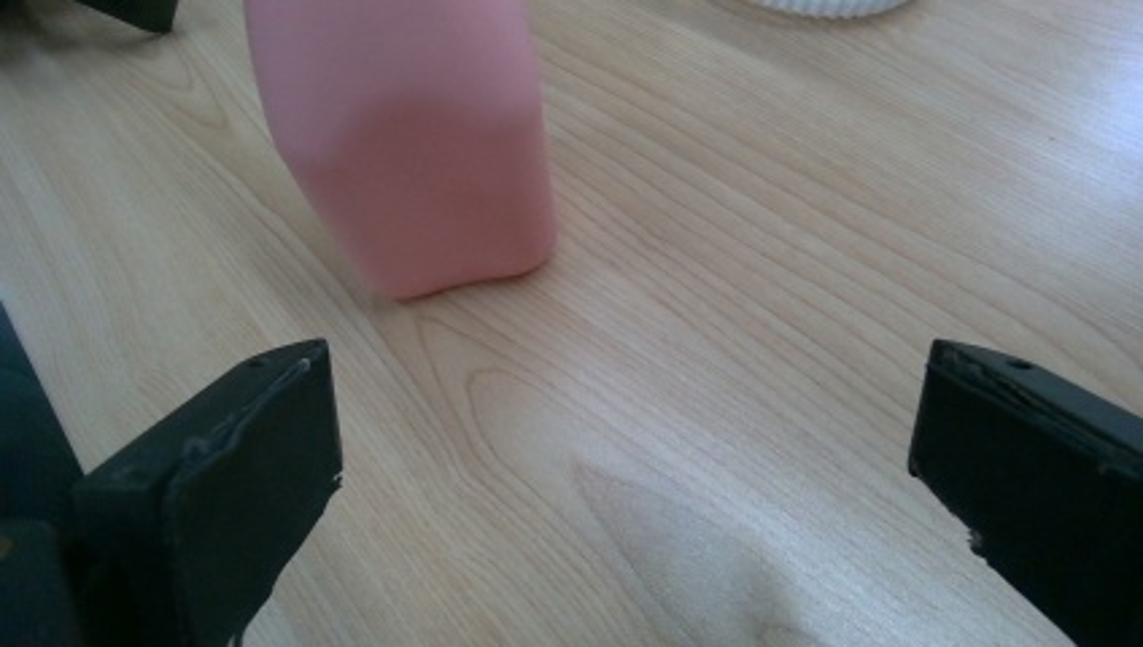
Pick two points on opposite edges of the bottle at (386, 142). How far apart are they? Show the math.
Physical size: about 6.3 cm
Endpoints: (281, 154), (544, 125)
Size in pixels = sqrt((544 - 281)^2 + (154 - 125)^2) = 265 px
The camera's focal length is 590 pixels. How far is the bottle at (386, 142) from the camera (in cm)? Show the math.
Distance = focal length * physical size / size in pixels = 590 * 6.3 / 265 = 14.0 cm
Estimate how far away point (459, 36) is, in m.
0.13
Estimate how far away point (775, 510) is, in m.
0.15
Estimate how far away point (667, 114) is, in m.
0.23
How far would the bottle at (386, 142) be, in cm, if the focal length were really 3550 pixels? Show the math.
Distance = focal length * physical size / size in pixels = 3550 * 6.3 / 265 = 84.4 cm
